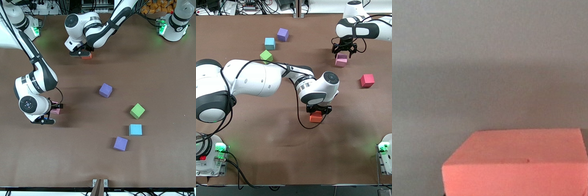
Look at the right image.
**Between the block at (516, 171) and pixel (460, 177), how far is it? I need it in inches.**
1.0 inches.

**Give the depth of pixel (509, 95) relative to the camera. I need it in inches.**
7.0 inches.

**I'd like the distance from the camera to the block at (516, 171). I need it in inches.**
5.2 inches.

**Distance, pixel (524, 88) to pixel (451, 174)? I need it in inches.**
2.5 inches.

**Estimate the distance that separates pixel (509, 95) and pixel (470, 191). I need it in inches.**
2.4 inches.

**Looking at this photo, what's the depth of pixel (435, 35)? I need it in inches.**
7.0 inches.

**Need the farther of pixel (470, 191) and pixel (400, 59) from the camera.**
Pixel (400, 59).

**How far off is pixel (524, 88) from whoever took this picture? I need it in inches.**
6.9 inches.

